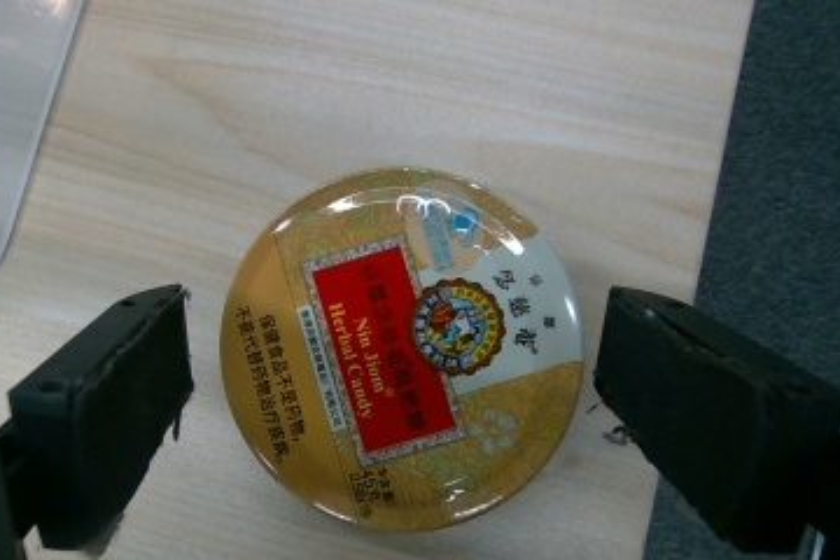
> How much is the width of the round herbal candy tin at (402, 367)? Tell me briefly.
Somewhere near 63mm.
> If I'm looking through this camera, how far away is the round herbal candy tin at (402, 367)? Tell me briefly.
97mm.
